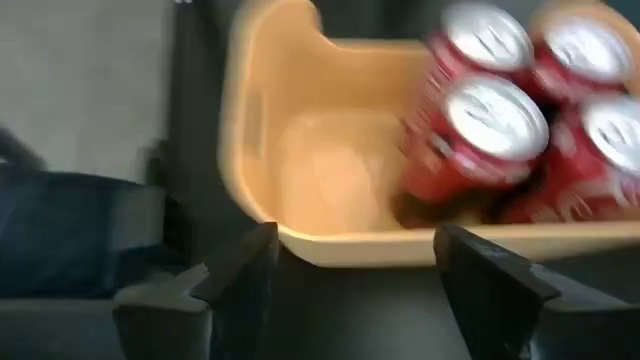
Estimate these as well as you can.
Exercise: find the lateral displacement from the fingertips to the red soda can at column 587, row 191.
134 mm to the right.
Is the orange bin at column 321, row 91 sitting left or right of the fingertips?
Left.
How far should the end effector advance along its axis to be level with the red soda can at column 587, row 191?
About 68 mm.
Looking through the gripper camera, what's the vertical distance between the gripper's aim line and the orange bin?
29 mm up.
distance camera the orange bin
About 294 mm.
